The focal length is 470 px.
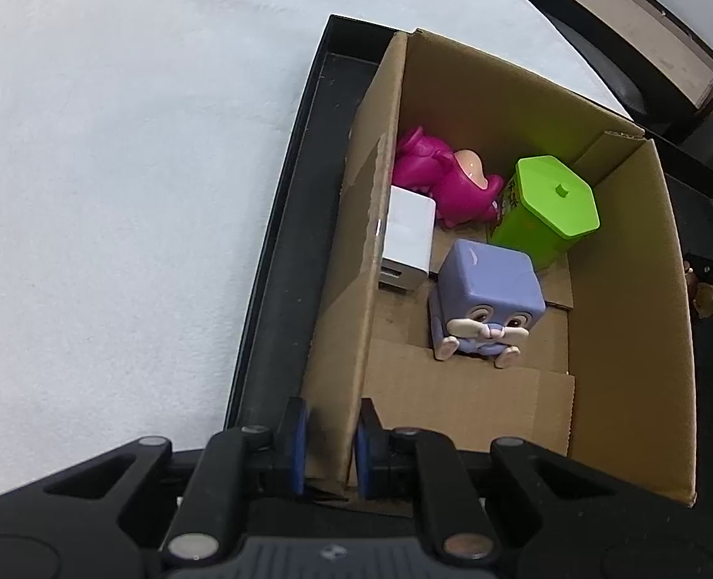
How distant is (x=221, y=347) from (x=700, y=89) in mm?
770

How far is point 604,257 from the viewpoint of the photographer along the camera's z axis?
9.57 inches

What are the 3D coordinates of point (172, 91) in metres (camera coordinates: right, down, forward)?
(-0.122, -0.134, 0.278)

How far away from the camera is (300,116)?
256 mm

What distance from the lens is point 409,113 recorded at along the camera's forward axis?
23.6 centimetres

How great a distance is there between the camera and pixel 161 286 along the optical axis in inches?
8.89

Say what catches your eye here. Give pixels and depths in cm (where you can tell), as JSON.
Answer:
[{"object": "open cardboard box", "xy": [632, 280], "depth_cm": 21.7}, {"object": "white block", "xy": [407, 240], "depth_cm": 22.8}, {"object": "green hexagonal container", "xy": [552, 203], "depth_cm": 23.1}, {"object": "black tray", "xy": [274, 256]}, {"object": "white table", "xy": [52, 160], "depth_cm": 23.8}]

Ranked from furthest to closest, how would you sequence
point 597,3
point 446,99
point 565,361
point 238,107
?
point 597,3
point 238,107
point 565,361
point 446,99

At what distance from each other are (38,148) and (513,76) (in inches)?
11.09

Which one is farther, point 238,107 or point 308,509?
point 238,107

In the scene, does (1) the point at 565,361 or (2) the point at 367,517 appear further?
(1) the point at 565,361

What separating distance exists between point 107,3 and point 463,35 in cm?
31.7

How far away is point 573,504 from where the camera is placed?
0.214 ft

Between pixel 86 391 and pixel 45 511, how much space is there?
0.16m

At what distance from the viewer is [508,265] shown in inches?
8.56

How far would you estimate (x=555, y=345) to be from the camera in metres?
0.26

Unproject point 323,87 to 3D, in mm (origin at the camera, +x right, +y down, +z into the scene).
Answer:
(-22, -139, 303)

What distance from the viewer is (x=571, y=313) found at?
262 mm
